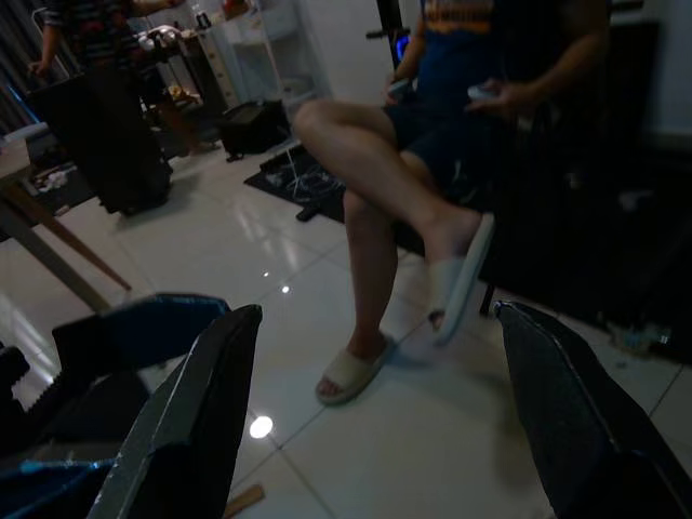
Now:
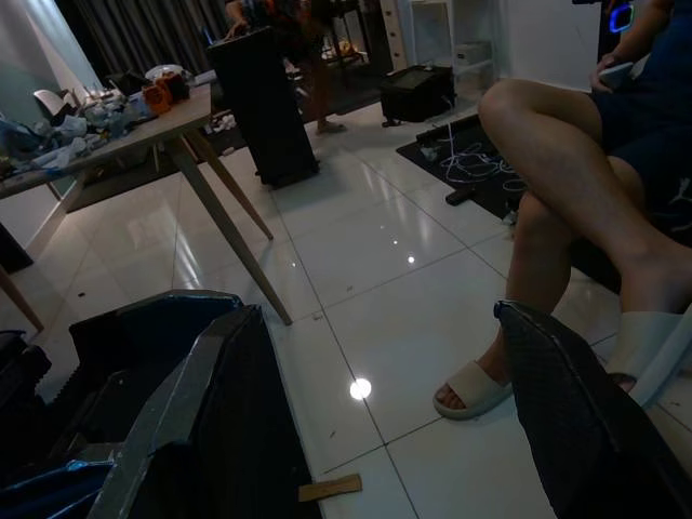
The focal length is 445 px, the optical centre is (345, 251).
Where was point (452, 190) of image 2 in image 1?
[301, 209]
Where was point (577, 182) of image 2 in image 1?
[379, 174]
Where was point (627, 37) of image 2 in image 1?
[403, 60]
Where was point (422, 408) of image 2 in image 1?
[306, 404]
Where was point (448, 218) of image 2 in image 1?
[301, 234]
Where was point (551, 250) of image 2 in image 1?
[376, 234]
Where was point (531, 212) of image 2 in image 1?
[353, 205]
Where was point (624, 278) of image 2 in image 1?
[425, 241]
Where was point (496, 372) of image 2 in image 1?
[364, 352]
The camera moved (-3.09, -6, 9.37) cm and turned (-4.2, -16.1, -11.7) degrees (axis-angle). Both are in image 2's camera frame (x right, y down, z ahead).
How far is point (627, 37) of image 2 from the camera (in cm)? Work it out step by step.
In image 1: (403, 60)
Lens distortion: small
With the camera's turn undone = (403, 60) rotated by (4.2, 16.1, 11.7) degrees = (591, 31)
Disparity in x = 591 - 627 = -36 px
Pixels from centre = 591 - 345 = 246 px
Depth = (focal length * move right - pixels from centre * move ahead) / disparity = (445 * (-3.09) - 246 * 9.37) / (-36) = (-1375.05 - 2305.02) / (-36) = -3680.07 / (-36) = 102.2 cm
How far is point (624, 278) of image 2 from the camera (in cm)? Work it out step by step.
In image 1: (425, 241)
Lens distortion: small
With the camera's turn undone = (425, 241) rotated by (4.2, 16.1, 11.7) degrees = (568, 237)
Disparity in x = 568 - 624 = -56 px
Pixels from centre = 568 - 345 = 223 px
Depth = (focal length * move right - pixels from centre * move ahead) / disparity = (445 * (-3.09) - 223 * 9.37) / (-56) = (-1375.05 - 2089.51) / (-56) = -3464.56 / (-56) = 61.9 cm
